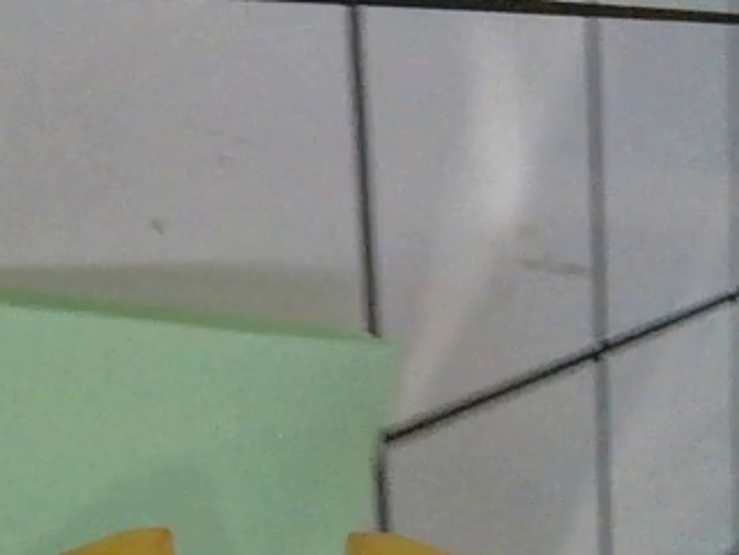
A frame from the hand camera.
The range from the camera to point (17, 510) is 6 in.
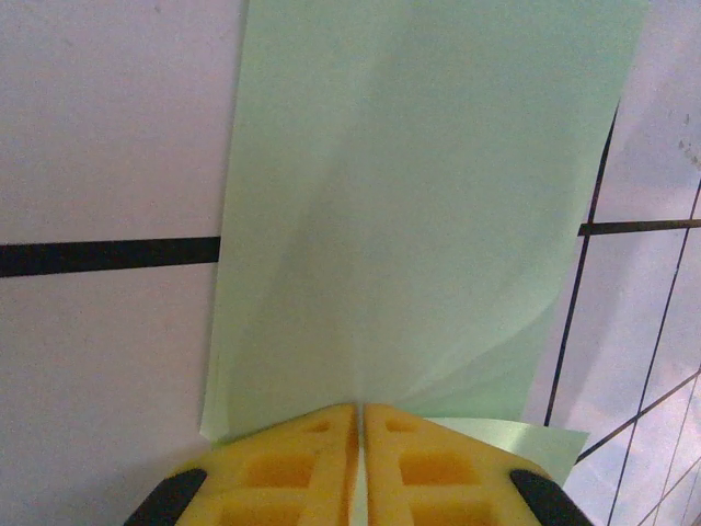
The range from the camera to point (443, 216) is 4 in.
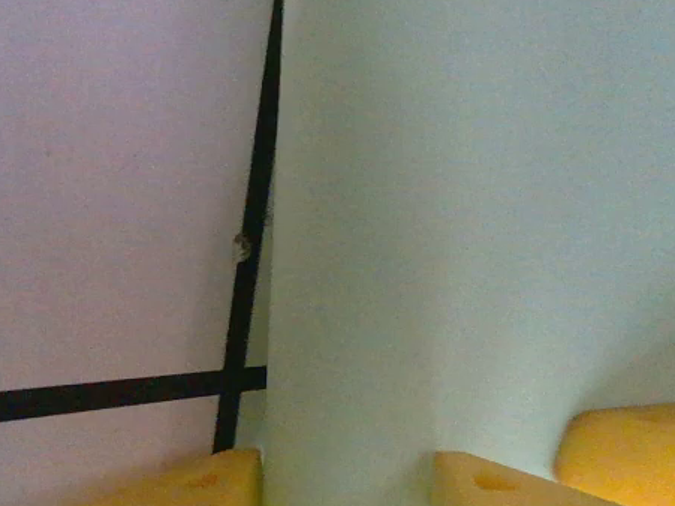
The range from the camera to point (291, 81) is 3 in.
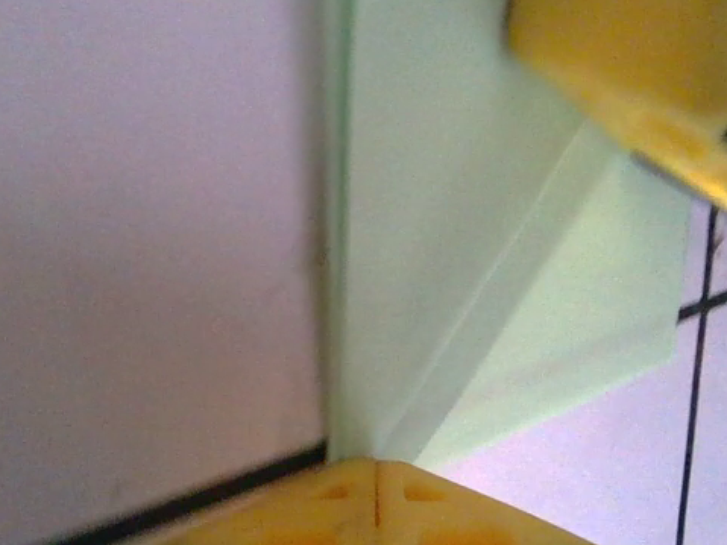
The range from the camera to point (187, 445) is 3 in.
